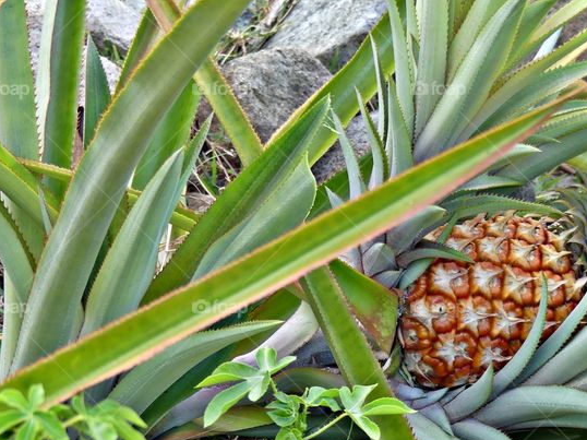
Operator: So how far away from us is the unripe pineapple in this picture in inches? Just the number.
Robot: 40.4
Operator: So how far away from us is the surface at (394, 436) in this picture in inches? Just the number.
Robot: 36.5
Operator: So how far away from us is the surface at (527, 88) in this picture in inches? Just the number.
Robot: 40.8
